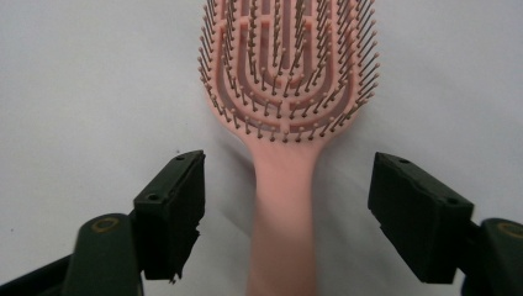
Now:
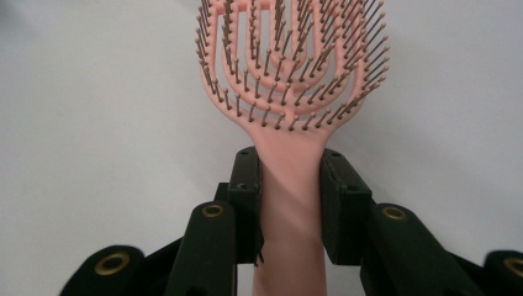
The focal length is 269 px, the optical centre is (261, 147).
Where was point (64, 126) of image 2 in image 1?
out of view
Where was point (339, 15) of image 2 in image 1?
moved
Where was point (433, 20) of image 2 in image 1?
out of view
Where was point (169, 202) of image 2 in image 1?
[63, 118]
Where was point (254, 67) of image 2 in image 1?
moved
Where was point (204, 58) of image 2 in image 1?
moved
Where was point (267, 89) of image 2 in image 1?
moved
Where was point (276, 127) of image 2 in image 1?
moved
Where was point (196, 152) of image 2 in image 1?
[91, 51]
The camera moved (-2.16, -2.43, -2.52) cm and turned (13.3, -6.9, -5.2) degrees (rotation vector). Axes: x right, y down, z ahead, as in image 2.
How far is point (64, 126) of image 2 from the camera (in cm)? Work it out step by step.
In image 1: out of view, so can't triangulate
Depth ≈ 19.1 cm
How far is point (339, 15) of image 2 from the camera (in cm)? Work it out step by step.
In image 1: it moved, so can't triangulate
Depth ≈ 8.5 cm
